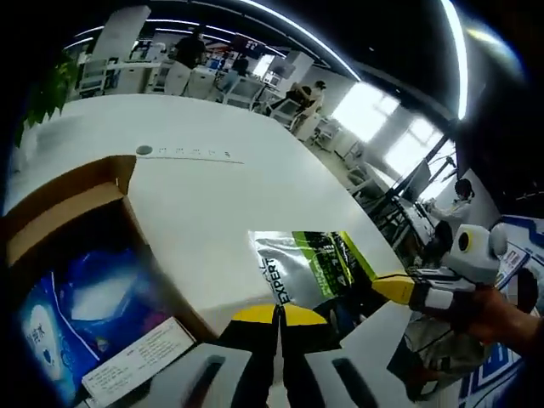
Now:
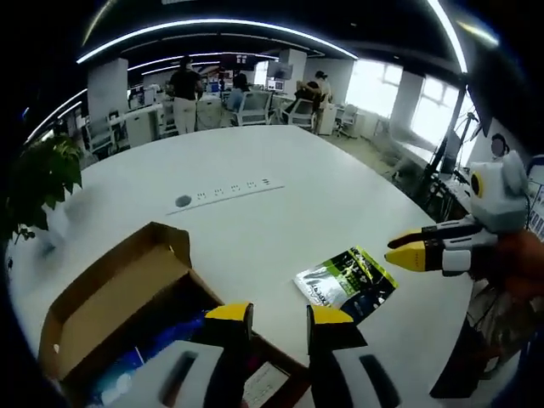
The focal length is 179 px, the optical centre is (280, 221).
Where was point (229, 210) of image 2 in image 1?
[183, 168]
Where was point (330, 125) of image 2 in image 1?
[308, 132]
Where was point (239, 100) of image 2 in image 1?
[231, 83]
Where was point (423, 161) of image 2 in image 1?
[386, 186]
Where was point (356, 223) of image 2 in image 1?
[305, 216]
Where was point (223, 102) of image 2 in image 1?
[216, 80]
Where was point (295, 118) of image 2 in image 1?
[277, 115]
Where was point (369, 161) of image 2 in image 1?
[335, 177]
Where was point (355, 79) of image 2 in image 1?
[349, 99]
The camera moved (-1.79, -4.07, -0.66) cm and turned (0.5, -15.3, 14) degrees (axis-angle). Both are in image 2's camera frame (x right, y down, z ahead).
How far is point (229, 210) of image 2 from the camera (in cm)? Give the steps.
In image 1: (183, 168)
Lens distortion: too large to triangulate
Depth by eye ~ 36.2 cm
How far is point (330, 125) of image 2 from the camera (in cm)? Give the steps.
In image 1: (308, 132)
Lens distortion: too large to triangulate
Depth by eye ~ 323.4 cm
